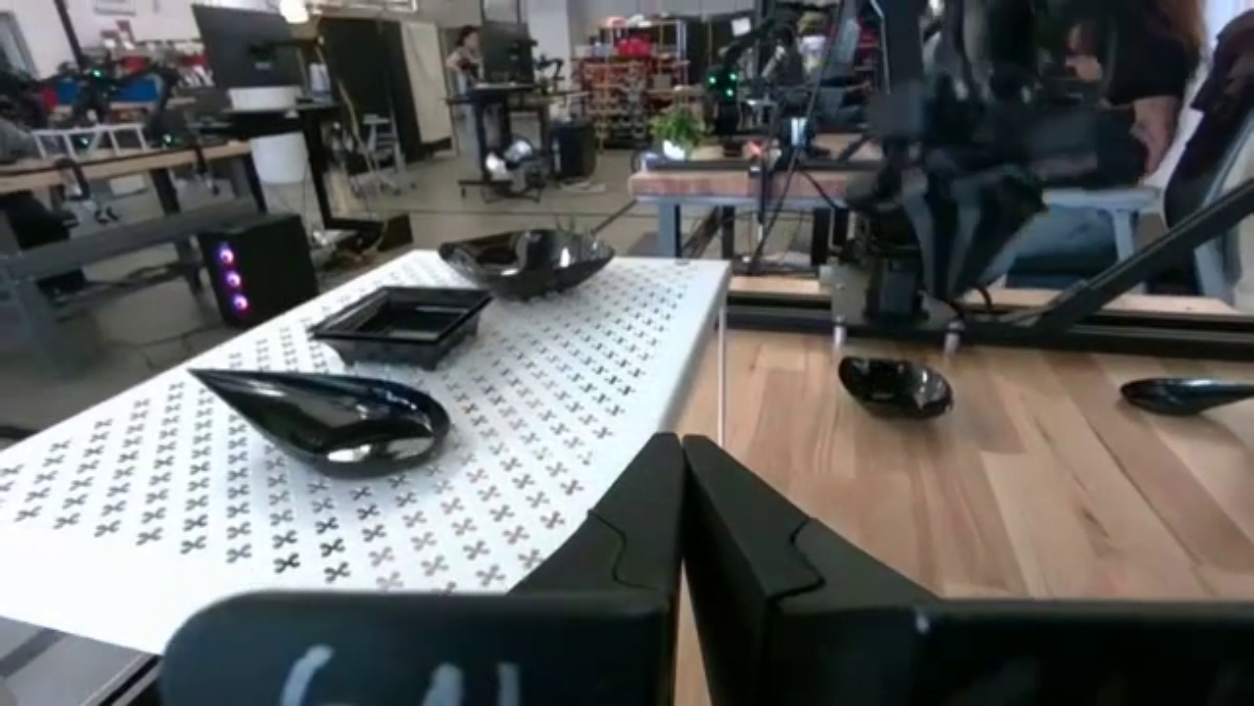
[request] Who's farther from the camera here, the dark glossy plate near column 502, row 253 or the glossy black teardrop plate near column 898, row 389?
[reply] The glossy black teardrop plate
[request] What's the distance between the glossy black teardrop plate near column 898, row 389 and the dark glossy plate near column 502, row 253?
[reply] Around 35.6 centimeters
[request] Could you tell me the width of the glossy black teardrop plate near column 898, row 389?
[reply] Around 8.5 centimeters
